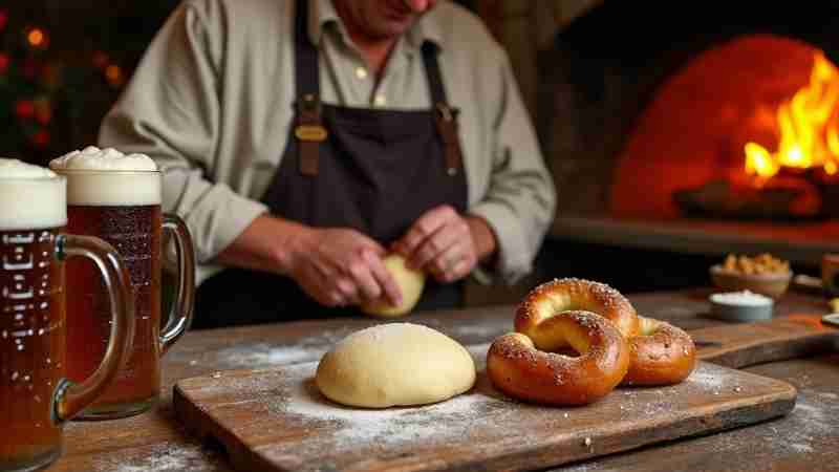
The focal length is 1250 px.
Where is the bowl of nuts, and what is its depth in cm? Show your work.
Location: (753, 274)
Endpoints: (710, 272), (792, 277)
Size in pixels = sqrt((792 - 710)^2 + (277 - 272)^2) = 82 px
Actual size: about 10.2 cm
Distance = focal length * actual size / size in pixels = 1250 * 10.2 / 82 = 155.5 cm
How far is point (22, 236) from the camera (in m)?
0.845
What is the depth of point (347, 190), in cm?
168.8
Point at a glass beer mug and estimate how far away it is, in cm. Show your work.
Location: (138, 241)
Endpoints: (113, 149), (132, 413)
Size in pixels = sqrt((132 - 113)^2 + (413 - 149)^2) = 265 px
Actual size: about 20.3 cm
Distance = focal length * actual size / size in pixels = 1250 * 20.3 / 265 = 95.8 cm
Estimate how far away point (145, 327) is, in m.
0.974
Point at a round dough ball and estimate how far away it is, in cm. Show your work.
Location: (394, 367)
Endpoints: (315, 376), (474, 363)
Size in pixels = sqrt((474 - 315)^2 + (376 - 363)^2) = 160 px
Actual size: about 12.7 cm
Distance = focal length * actual size / size in pixels = 1250 * 12.7 / 160 = 99.2 cm
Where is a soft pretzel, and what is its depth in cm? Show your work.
Location: (561, 368)
Endpoints: (487, 372), (628, 350)
Size in pixels = sqrt((628 - 487)^2 + (372 - 350)^2) = 143 px
Actual size: about 11.3 cm
Distance = focal length * actual size / size in pixels = 1250 * 11.3 / 143 = 98.8 cm
